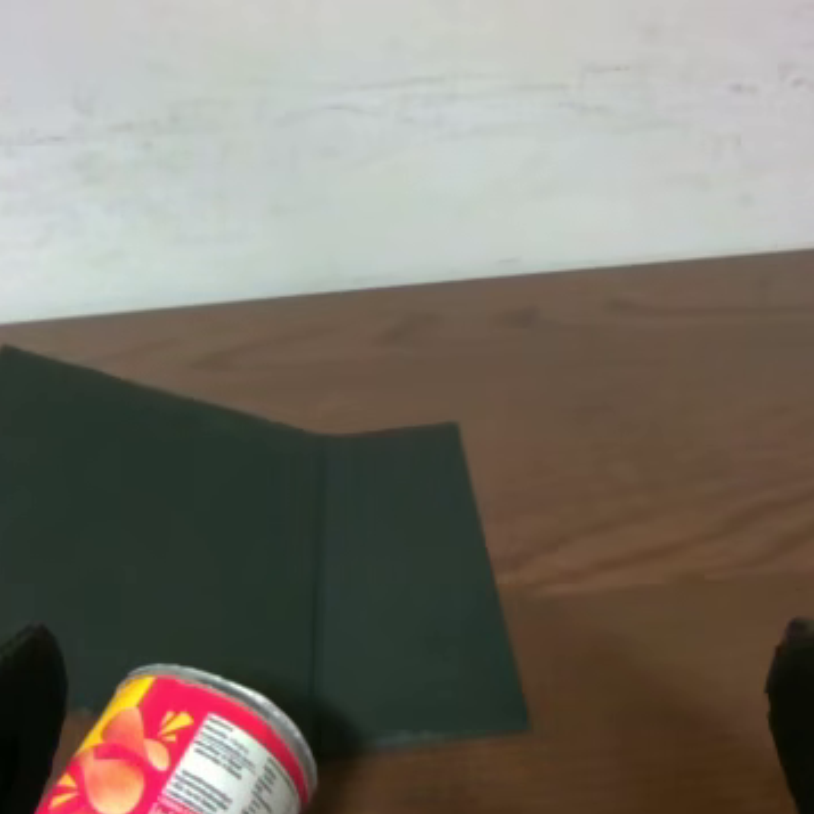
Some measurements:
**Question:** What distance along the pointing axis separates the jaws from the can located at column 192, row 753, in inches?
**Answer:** 2.5

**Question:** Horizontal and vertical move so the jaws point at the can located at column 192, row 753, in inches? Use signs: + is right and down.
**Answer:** -2.2, 3.6

